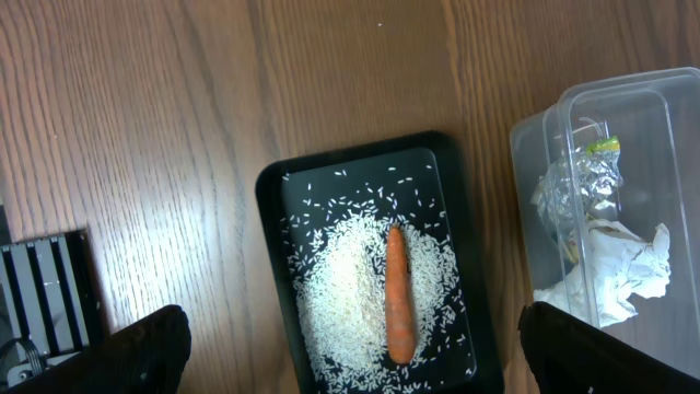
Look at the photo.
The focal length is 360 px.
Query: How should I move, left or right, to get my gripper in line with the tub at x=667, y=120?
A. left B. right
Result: B
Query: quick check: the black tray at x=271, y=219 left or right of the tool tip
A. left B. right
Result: A
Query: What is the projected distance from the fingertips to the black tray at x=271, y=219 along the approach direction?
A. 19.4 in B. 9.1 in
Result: B
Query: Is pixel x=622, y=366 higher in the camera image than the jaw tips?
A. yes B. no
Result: B
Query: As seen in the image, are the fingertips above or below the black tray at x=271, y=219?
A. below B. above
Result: A
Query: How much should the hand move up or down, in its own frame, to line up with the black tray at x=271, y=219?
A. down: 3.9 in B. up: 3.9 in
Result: A
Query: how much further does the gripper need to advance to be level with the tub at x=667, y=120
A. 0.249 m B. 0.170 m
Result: A
